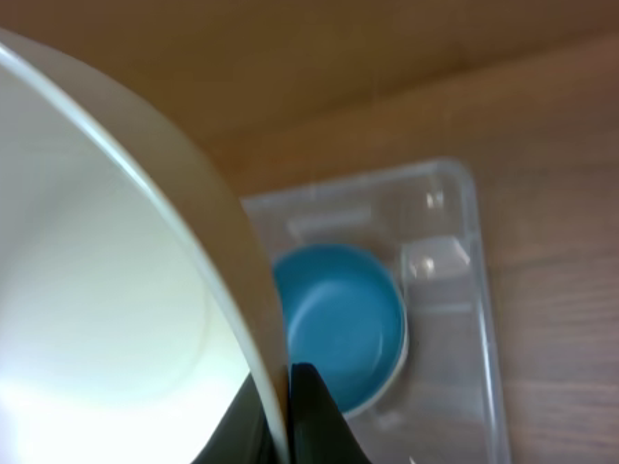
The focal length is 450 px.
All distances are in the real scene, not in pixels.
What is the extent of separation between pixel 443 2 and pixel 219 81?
1.011 feet

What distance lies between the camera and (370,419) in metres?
0.436

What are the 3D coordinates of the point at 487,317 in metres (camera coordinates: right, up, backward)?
(0.165, -0.080, -0.430)

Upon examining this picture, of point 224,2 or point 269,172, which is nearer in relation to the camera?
point 224,2

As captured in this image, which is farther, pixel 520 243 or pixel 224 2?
pixel 224 2

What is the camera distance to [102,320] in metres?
0.148

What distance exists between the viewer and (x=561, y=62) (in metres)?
0.495

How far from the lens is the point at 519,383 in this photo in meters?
0.399

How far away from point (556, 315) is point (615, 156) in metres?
0.165

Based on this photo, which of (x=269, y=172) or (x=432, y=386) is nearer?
(x=432, y=386)

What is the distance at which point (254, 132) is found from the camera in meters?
0.651

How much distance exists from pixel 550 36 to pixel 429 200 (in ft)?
0.761

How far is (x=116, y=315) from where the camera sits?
147mm

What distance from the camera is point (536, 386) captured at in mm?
394

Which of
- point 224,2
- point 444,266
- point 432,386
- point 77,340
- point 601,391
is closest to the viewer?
point 77,340

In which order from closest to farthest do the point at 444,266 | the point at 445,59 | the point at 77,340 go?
the point at 77,340
the point at 444,266
the point at 445,59

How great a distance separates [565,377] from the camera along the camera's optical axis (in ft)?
1.271

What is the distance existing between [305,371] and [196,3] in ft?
1.740

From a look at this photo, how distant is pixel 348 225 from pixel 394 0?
0.836 ft

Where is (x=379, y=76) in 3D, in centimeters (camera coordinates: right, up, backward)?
(9.1, 20.5, -59.2)

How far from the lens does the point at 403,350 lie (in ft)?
1.428

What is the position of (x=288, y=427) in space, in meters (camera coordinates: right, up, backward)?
(-0.004, -0.032, -0.074)

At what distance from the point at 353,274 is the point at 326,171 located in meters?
0.157
